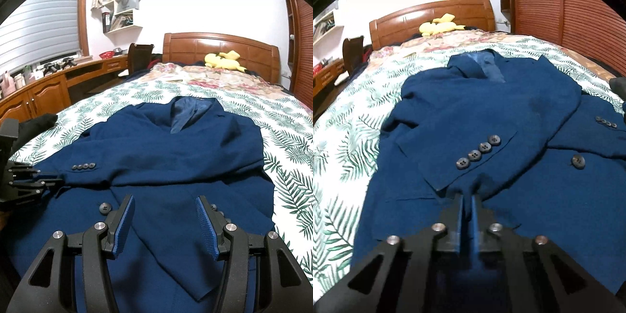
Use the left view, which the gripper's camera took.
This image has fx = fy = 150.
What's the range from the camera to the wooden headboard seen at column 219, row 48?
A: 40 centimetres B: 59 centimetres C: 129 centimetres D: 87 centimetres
C
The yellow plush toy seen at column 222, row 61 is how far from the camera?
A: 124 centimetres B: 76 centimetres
A
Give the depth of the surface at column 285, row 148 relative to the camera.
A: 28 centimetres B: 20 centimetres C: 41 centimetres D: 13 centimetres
A
